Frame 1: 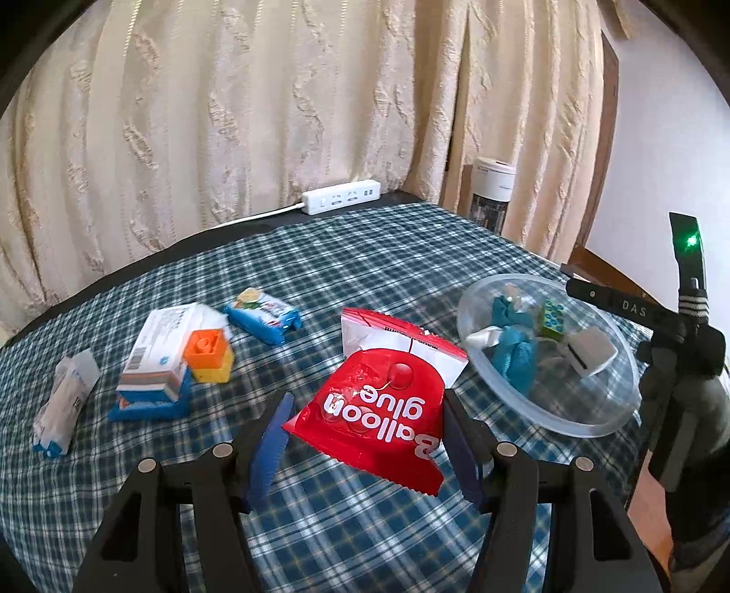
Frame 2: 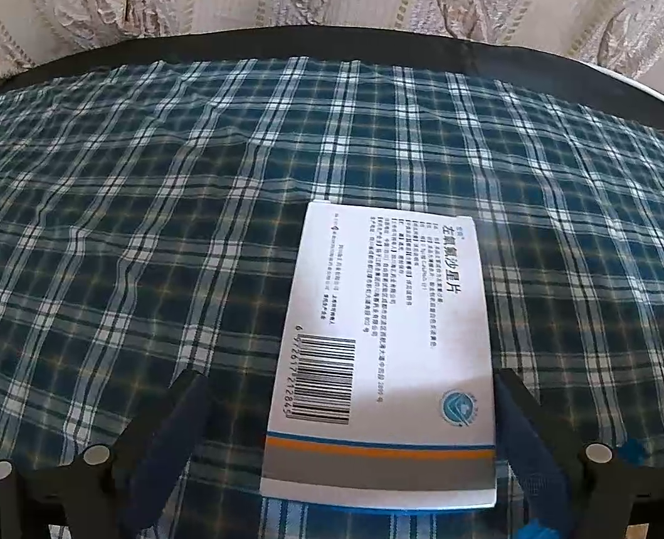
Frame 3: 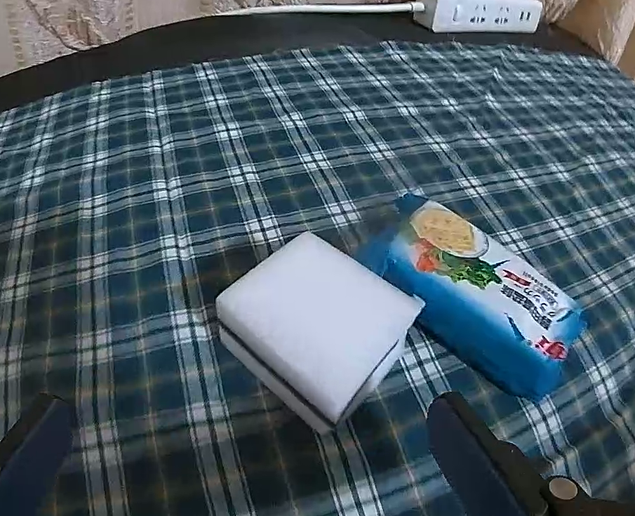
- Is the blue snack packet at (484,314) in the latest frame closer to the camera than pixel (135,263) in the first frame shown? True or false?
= True.
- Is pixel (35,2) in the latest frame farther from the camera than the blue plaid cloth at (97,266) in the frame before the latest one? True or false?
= True.
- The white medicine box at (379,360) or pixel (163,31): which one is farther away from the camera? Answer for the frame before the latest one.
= pixel (163,31)
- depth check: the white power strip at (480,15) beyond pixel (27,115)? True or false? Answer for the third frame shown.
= True.
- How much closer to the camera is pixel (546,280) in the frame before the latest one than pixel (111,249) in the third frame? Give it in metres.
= 0.026
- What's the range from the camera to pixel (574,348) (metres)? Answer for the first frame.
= 0.241
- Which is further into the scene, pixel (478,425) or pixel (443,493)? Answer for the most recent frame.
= pixel (443,493)
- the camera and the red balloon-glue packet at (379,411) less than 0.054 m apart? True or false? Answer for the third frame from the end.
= False.
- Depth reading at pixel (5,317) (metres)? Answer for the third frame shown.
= 0.145
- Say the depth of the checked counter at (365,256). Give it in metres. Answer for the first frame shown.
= 0.403
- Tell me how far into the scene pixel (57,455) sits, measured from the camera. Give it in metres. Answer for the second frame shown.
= 0.101
